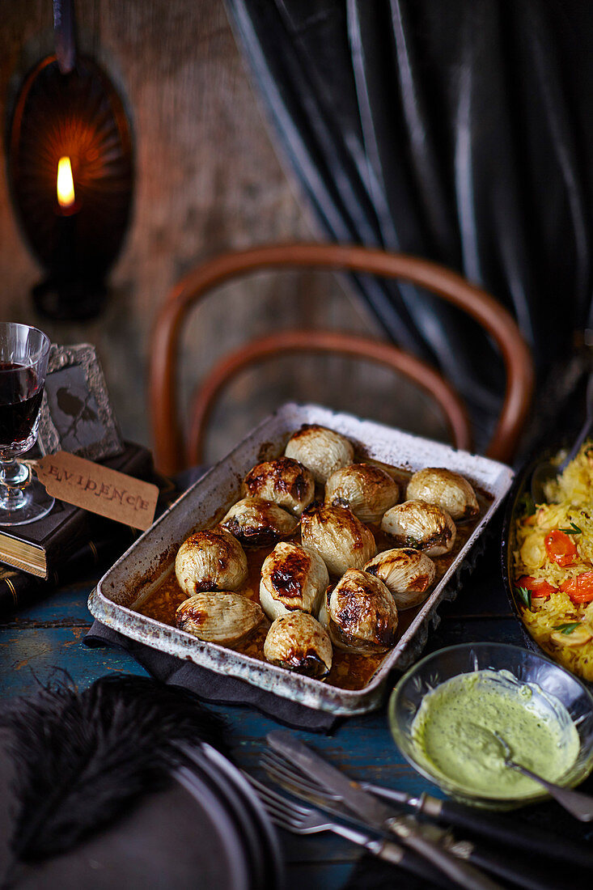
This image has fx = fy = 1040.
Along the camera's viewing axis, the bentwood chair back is fifty-five inches out.
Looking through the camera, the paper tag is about thirty-five inches away.
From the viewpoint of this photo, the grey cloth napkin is thirty-one inches away.
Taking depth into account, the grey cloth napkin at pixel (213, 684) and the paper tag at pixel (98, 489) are eight inches apart.
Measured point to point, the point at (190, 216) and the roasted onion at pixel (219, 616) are thirty-six inches apart.
